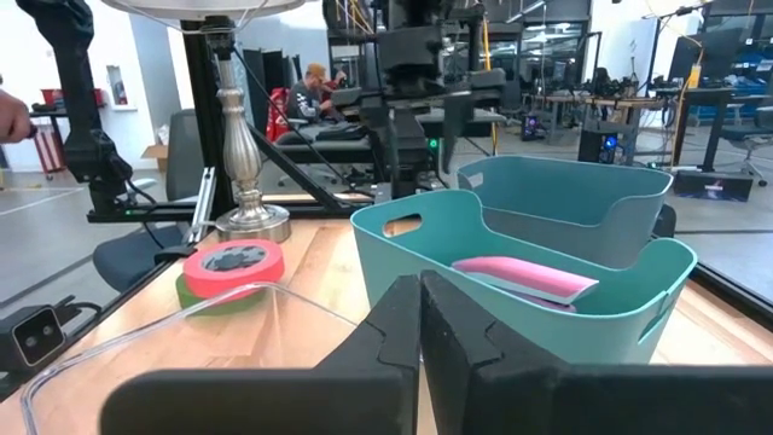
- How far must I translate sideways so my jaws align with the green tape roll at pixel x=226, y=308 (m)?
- Left 0.19 meters
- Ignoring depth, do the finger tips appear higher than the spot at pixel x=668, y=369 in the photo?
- Yes
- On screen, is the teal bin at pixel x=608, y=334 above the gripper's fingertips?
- No
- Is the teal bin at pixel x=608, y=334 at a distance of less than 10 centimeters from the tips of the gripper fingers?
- No
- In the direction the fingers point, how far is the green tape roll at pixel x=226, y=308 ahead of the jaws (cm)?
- 30 centimeters
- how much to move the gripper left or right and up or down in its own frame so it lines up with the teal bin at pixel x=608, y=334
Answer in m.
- Right 0.12 meters, then down 0.08 meters
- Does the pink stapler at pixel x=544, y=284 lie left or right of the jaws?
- Right
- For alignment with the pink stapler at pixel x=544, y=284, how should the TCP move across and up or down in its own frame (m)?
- Right 0.14 meters, then down 0.13 meters
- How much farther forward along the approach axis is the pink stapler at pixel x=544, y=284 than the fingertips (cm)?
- 23 centimeters
